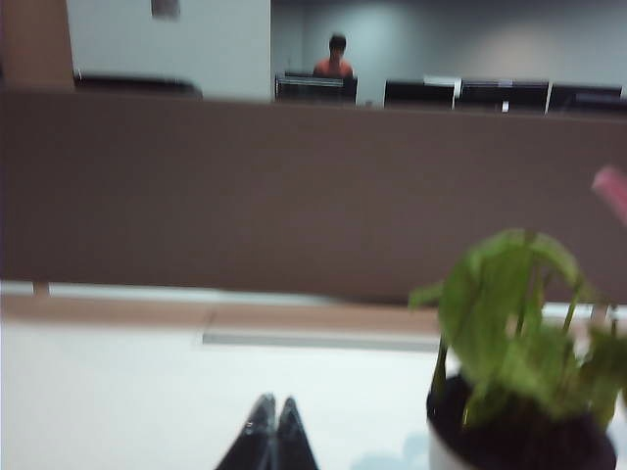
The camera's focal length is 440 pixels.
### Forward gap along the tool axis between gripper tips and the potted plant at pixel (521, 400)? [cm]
16 centimetres

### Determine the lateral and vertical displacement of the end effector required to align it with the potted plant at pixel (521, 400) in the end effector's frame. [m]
0.15 metres right; 0.18 metres down

